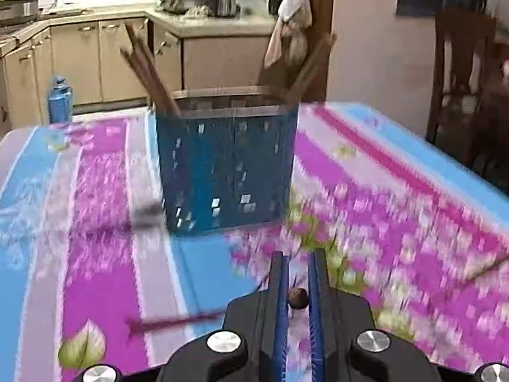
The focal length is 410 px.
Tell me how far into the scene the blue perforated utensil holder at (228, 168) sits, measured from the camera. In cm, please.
About 41.6 cm
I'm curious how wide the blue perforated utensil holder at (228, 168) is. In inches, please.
About 5.7 in
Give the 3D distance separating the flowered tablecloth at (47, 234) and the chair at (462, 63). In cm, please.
About 211.6 cm
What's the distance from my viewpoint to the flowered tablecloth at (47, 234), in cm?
About 40.3 cm
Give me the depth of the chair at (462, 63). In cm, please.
About 204.4 cm
